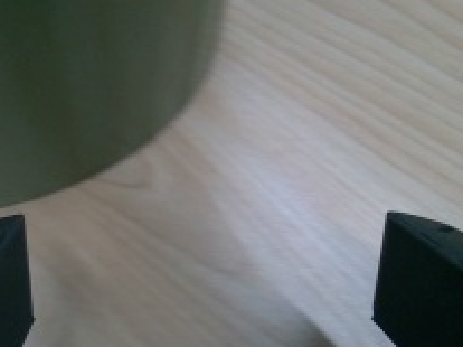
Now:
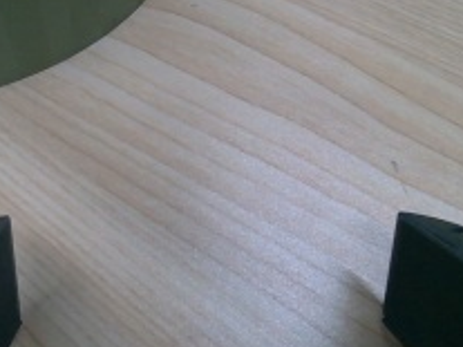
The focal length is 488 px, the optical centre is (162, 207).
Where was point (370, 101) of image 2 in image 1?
[438, 27]
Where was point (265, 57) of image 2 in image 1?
out of view
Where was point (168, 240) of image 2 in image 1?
[279, 96]
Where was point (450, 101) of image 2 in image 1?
out of view
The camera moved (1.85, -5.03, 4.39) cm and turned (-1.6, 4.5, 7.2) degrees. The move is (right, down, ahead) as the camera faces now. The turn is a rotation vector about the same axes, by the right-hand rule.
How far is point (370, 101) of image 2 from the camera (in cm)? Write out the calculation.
Same point in image 1: (438, 27)
Lens distortion: small
Corrected for the turn = (438, 27) rotated by (1.6, -4.5, -7.2) degrees = (368, -11)
Shift in y = -11 - 101 = -112 px
Pixels from centre = -11 - 207 = -218 px
Depth = (focal length * move down - pixels from centre * move ahead) / shift = (488 * (-5.03) - (-218) * 4.39) / (-112) = (-2454.64 - (-957.02)) / (-112) = -1497.62 / (-112) = 13.4 cm
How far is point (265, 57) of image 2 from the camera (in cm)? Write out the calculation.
Same point in image 1: out of view, so can't triangulate
Estimated depth: about 13.7 cm
